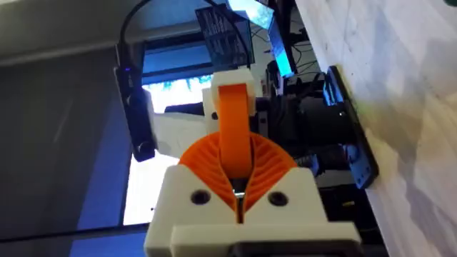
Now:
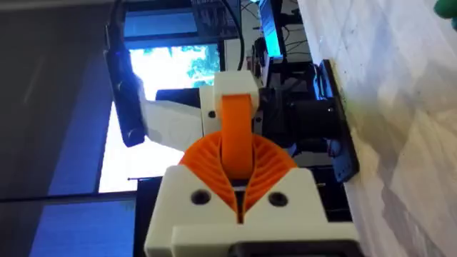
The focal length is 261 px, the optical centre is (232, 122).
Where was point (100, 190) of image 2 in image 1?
[124, 223]
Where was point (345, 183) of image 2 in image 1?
[367, 190]
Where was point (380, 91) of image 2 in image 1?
[388, 83]
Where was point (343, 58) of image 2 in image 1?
[349, 61]
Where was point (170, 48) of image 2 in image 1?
[188, 81]
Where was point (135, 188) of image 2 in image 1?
hidden
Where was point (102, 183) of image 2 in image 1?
[126, 216]
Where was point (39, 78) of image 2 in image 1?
[67, 118]
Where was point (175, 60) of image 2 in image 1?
[193, 92]
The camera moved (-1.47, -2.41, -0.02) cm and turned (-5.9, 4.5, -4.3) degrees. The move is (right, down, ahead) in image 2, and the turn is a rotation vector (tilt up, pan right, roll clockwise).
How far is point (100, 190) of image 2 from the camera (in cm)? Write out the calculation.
Same point in image 1: (124, 223)
Lens distortion: small
With the camera's turn undone = (124, 223) rotated by (5.9, -4.5, 4.3) degrees = (97, 187)
Parallax in x = 97 - 100 = -3 px, too small to triangulate
Depth ~ 237.0 cm
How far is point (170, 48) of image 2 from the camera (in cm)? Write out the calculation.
Same point in image 1: (188, 81)
Lens distortion: small
With the camera's turn undone = (188, 81) rotated by (5.9, -4.5, 4.3) degrees = (170, 48)
Parallax in x = 170 - 170 = 0 px, too small to triangulate
Depth ~ 294.8 cm
